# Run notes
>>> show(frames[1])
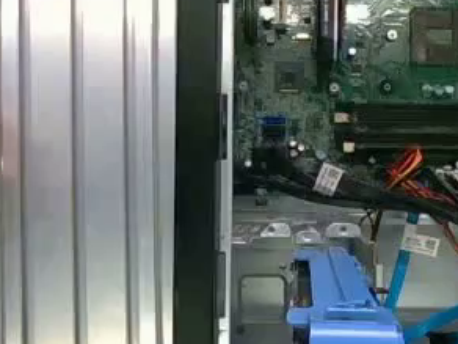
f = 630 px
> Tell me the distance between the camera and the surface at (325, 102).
449 mm.
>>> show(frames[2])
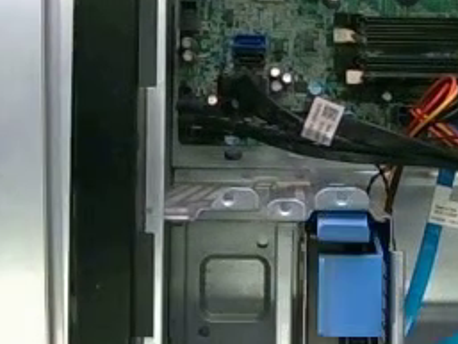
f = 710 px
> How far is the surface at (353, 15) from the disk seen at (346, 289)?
167 mm.
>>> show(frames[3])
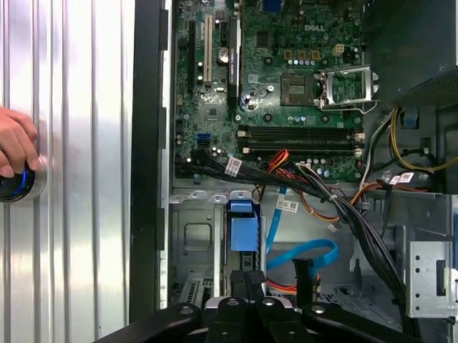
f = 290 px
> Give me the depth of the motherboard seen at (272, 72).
370 mm.
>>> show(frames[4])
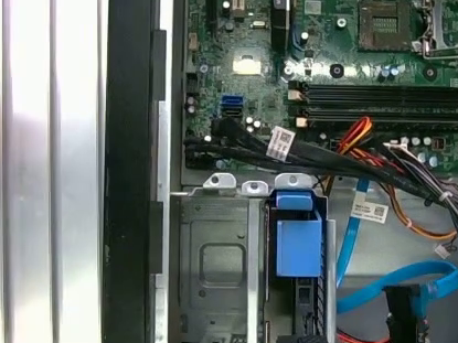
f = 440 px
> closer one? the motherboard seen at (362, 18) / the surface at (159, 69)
The surface at (159, 69).
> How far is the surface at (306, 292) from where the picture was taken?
206 mm.
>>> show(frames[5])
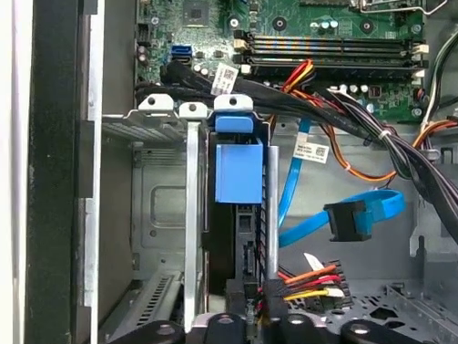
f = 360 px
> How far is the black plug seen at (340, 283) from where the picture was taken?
183 mm.
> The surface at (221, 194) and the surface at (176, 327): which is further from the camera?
The surface at (221, 194).
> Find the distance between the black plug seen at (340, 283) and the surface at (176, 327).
103 mm.
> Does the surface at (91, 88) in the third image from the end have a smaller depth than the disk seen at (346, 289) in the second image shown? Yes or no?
No.
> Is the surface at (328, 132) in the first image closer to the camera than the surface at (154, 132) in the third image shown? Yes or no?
No.
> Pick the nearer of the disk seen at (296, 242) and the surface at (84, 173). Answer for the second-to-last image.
The disk seen at (296, 242).
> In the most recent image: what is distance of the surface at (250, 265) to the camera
167 mm.
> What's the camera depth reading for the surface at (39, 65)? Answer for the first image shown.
488 mm.
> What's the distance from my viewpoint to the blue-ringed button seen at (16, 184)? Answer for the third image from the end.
346 mm.
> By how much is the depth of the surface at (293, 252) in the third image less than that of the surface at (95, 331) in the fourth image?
87 mm.
